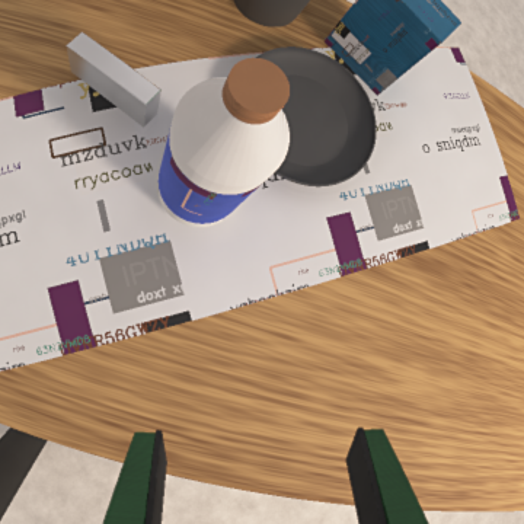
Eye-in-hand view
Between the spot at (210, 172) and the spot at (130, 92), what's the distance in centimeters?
13.2cm

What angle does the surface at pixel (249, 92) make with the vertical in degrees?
90 degrees

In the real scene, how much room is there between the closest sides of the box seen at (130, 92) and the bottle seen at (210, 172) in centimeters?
3.5cm

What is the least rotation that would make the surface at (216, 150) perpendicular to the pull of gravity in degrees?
59 degrees

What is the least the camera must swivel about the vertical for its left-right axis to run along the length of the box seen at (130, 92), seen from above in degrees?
37 degrees

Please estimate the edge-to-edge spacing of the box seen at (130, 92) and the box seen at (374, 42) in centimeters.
19.3cm

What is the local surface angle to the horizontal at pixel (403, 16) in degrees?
89 degrees

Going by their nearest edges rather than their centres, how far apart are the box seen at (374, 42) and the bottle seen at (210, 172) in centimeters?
17.4cm

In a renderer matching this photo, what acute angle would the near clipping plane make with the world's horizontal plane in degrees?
18 degrees

